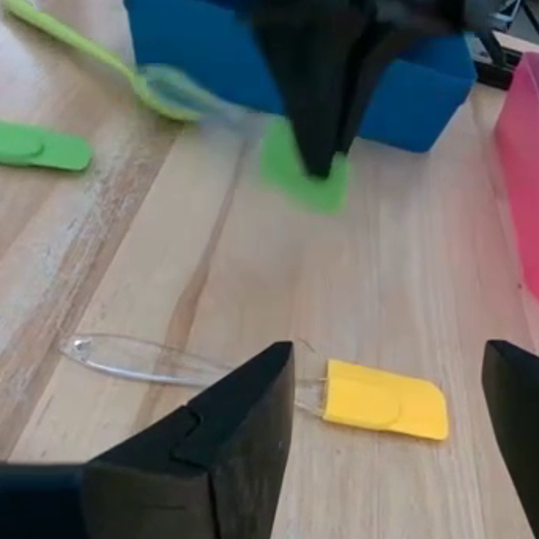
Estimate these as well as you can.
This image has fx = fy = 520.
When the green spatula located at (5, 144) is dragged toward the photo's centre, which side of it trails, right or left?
left

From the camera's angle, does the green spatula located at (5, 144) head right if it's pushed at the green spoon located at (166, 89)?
yes

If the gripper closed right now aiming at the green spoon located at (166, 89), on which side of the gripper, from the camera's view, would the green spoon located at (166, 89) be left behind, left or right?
left

